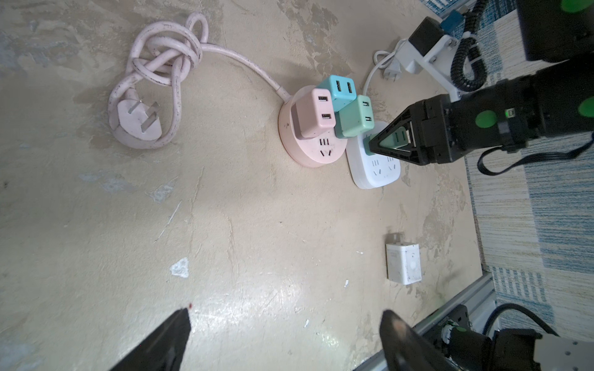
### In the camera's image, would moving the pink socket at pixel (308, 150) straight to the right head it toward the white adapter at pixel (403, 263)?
yes

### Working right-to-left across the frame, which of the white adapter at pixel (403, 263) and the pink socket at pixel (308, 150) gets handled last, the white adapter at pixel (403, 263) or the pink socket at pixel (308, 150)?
the pink socket

